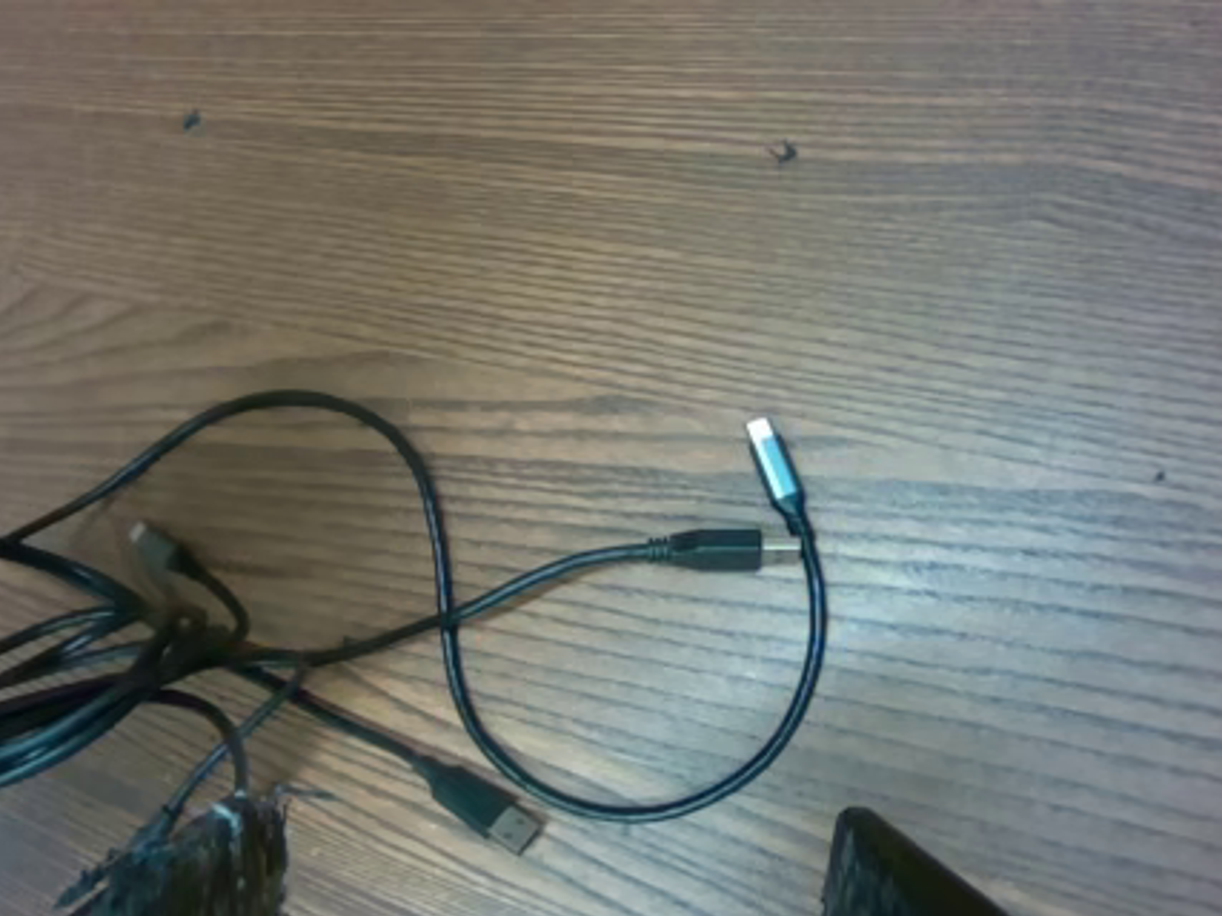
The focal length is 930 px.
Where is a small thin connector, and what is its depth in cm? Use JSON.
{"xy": [473, 800], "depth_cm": 31.2}
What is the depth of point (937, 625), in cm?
28.4
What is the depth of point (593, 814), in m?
0.31
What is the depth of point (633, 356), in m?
0.33
